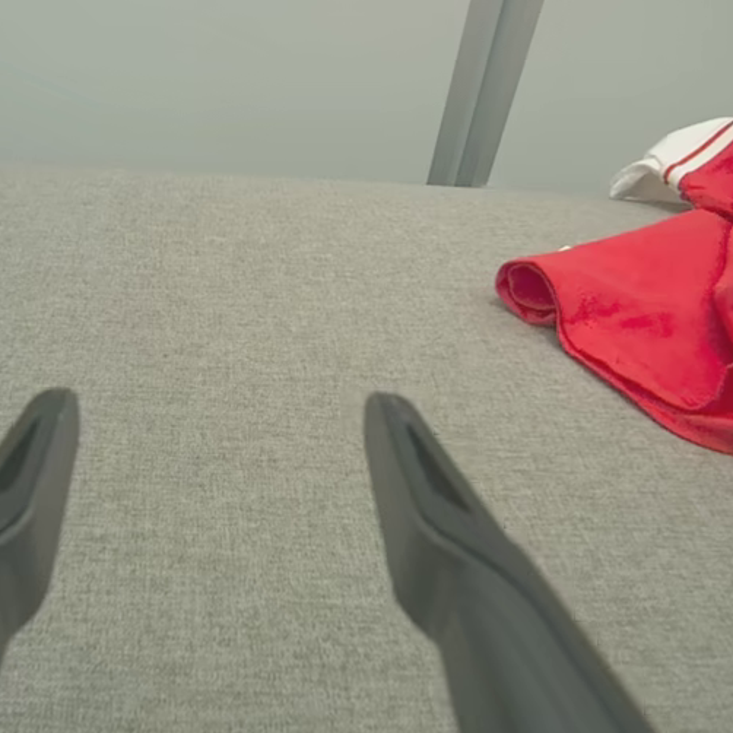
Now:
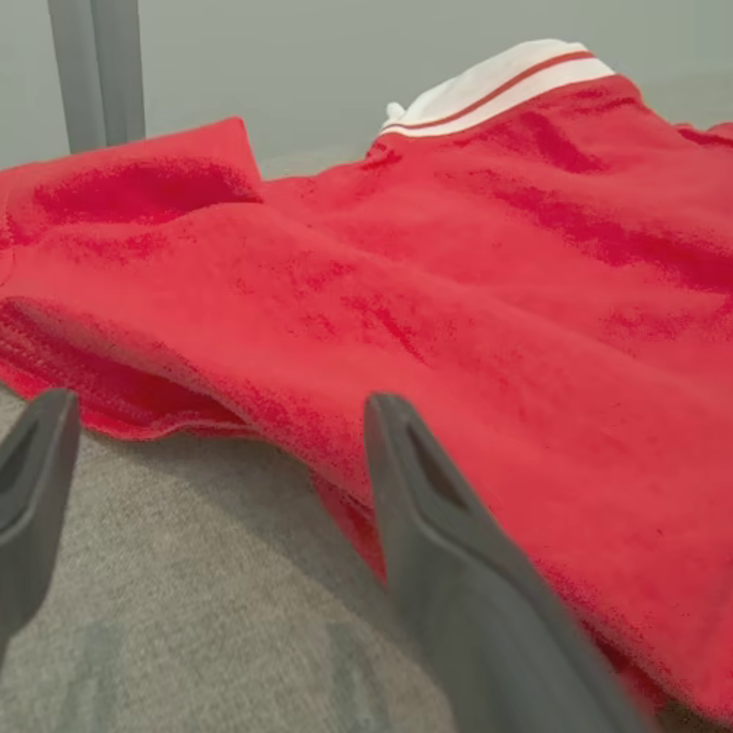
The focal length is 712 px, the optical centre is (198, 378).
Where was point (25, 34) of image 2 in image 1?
[430, 84]
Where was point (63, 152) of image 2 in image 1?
[423, 177]
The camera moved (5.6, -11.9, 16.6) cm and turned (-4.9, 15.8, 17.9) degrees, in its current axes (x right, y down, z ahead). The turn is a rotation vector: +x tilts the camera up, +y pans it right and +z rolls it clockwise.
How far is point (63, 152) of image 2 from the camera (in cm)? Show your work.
Match in image 1: (423, 177)
Lens distortion: small
Corrected for the turn = (423, 177) rotated by (4.9, -15.8, -17.9) degrees = (146, 89)
Parallax in x = 146 − 63 = 83 px
Pixels from centre = 146 − 198 = -52 px
Depth = (focal length × move right − pixels from centre × move ahead) / parallax = (712 × 5.6 − (-52) × 16.6) / 83 = (3987.2 − (-863.2)) / 83 = 4850.4 / 83 = 58.4 cm
